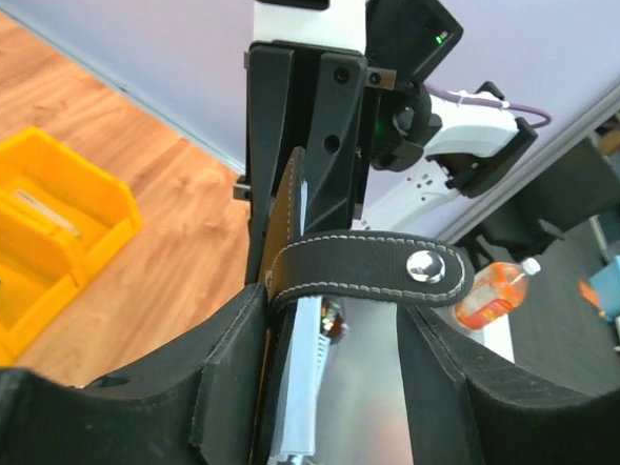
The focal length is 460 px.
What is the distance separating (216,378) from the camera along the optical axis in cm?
8.0

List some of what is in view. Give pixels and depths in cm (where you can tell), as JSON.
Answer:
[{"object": "metal snap", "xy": [424, 264], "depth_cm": 10.5}, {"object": "thin pale card", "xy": [43, 208]}]

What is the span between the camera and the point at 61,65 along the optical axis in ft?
2.66

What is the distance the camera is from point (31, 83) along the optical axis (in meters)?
0.75

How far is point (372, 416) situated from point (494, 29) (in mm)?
646

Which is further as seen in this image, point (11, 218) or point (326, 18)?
point (11, 218)

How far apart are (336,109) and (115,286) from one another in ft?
1.64

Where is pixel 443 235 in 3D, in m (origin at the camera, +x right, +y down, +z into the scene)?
(0.289, 0.006, 0.964)

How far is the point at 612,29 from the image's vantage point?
0.67 metres

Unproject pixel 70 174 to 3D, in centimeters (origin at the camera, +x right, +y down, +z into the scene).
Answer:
(-31.9, -7.8, 62.3)

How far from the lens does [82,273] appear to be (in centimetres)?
56.1

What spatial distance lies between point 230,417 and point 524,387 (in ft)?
0.19

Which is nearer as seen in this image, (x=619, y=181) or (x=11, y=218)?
(x=11, y=218)

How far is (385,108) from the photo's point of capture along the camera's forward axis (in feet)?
1.11

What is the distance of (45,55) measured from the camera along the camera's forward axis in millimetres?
806

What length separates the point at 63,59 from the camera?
2.703 ft

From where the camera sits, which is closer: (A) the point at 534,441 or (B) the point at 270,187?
(A) the point at 534,441

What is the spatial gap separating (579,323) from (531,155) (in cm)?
303.2
